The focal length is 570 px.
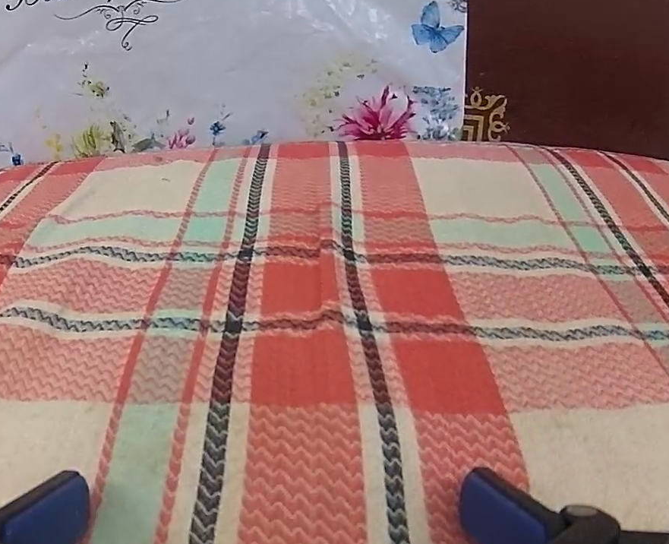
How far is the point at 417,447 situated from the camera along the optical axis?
15.2 centimetres

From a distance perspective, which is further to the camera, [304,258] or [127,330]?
[304,258]

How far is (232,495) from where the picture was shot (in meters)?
0.14

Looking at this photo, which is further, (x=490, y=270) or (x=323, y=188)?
(x=323, y=188)

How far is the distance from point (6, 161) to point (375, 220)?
29.7cm

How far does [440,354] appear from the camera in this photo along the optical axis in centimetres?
18.9

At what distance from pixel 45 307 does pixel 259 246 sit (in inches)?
3.68

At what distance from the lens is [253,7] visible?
351 millimetres

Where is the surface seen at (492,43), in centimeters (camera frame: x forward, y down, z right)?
(37.6, -16.6, 11.6)

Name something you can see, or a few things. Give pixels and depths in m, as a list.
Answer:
- flowered plastic sheet (150, 7): 0.341 m

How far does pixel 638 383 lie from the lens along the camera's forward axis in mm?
181

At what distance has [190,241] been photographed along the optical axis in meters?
0.25

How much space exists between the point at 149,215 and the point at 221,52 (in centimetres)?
15.7

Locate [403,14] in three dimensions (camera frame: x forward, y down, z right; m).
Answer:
(0.362, -0.178, 0.051)

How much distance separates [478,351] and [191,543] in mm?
115

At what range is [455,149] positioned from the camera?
1.198ft

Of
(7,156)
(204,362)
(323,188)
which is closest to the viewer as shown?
(204,362)

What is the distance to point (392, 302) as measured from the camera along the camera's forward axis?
0.21 m
